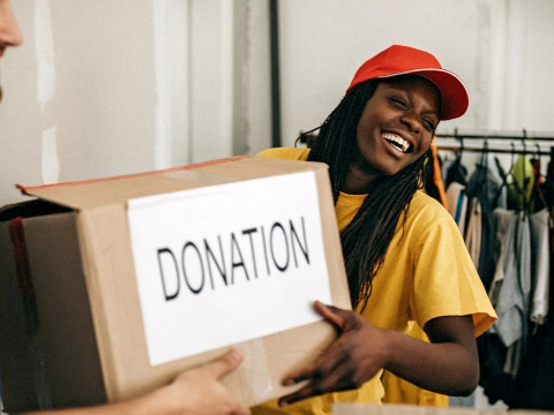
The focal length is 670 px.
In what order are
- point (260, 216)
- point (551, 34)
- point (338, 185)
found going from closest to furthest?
point (260, 216) → point (338, 185) → point (551, 34)

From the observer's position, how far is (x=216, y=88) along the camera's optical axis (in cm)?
291

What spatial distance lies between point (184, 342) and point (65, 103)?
80 cm

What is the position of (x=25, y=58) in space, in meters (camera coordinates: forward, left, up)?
(1.34, 0.51, 0.30)

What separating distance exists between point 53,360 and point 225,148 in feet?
7.01

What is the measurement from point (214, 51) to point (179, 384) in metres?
2.28

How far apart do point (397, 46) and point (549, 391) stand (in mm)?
1447

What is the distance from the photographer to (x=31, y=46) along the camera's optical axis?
1.36 metres

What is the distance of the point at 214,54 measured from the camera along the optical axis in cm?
291

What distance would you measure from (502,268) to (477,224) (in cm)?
17

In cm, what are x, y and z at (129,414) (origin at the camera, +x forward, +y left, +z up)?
(75, 17, -24)

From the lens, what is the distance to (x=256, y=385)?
921 millimetres

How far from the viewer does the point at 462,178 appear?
8.10ft

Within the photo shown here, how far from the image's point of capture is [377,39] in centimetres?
303

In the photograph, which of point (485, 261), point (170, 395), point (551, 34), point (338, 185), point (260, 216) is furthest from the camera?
point (551, 34)

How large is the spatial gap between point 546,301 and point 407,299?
120 cm

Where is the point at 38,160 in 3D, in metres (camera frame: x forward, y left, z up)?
(1.39, 0.51, 0.10)

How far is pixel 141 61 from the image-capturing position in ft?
5.60

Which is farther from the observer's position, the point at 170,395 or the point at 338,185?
the point at 338,185

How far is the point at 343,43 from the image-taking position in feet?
10.2

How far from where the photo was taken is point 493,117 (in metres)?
2.96

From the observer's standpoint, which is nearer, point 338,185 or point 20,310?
point 20,310

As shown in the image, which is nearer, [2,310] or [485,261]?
[2,310]
